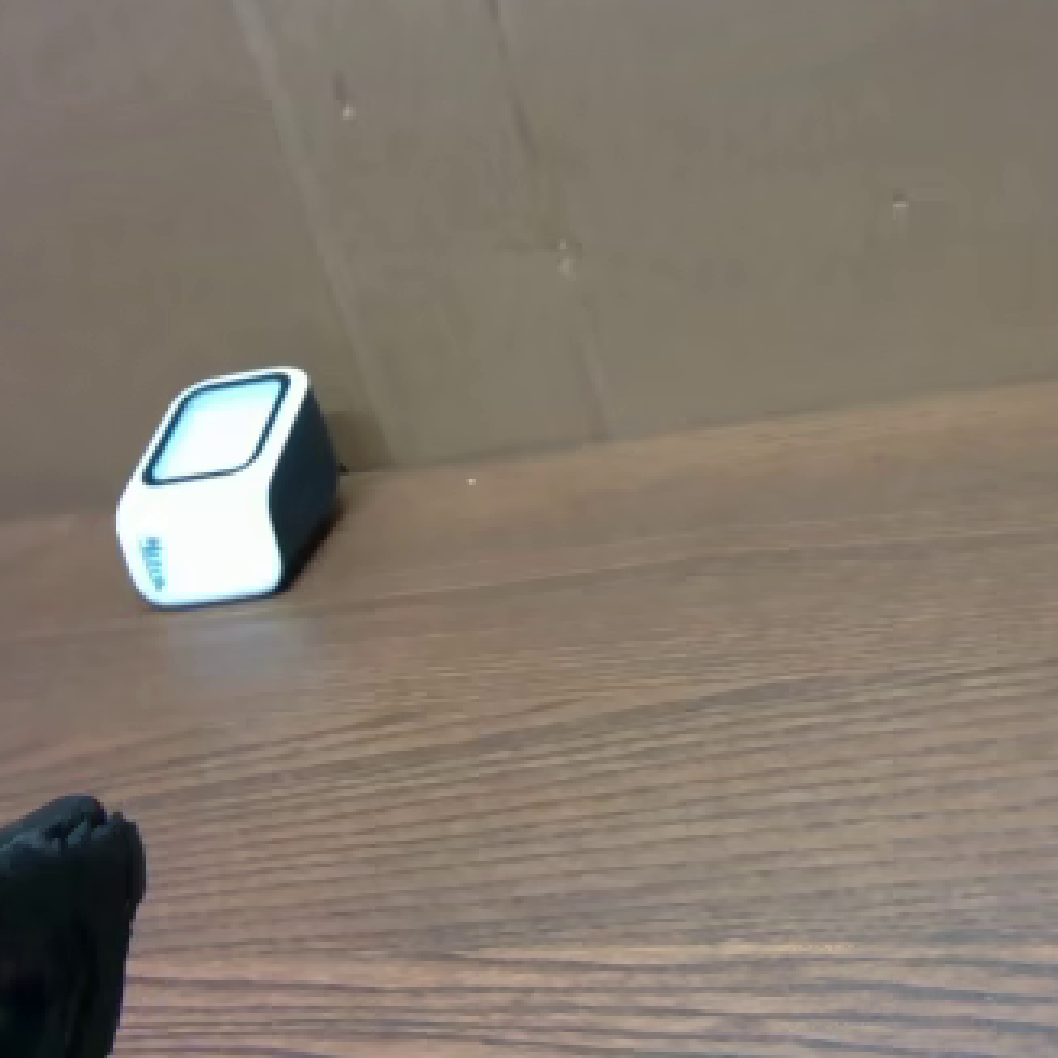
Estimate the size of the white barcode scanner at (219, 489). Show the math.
Real span ≈ 11.8 cm
Endpoints: (119, 506), (336, 470)
Span in the image = √((336 − 119)² + (506 − 470)²) = 220 px
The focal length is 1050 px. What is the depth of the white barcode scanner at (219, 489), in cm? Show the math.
Depth = focal length × real span ÷ span in the image = 1050 × 11.8 ÷ 220 = 56.3 cm
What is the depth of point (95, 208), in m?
0.65
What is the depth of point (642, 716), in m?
0.41
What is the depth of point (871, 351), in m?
0.61
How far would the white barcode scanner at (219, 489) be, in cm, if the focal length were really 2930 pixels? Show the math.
Depth = focal length × real span ÷ span in the image = 2930 × 11.8 ÷ 220 = 157.2 cm
